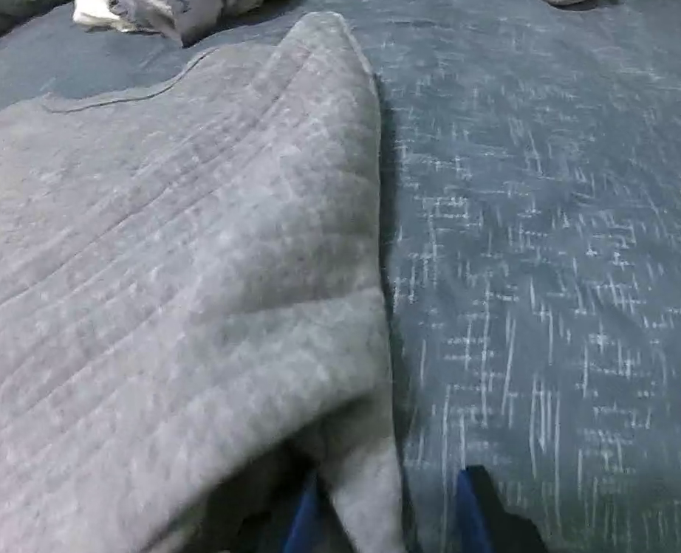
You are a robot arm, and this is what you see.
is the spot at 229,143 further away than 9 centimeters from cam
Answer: yes
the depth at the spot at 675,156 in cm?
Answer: 19.0 centimeters
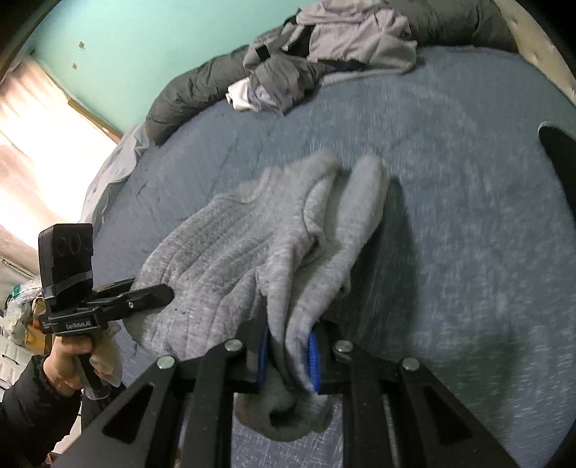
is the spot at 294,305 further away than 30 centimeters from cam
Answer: no
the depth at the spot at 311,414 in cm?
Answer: 8.2 centimeters
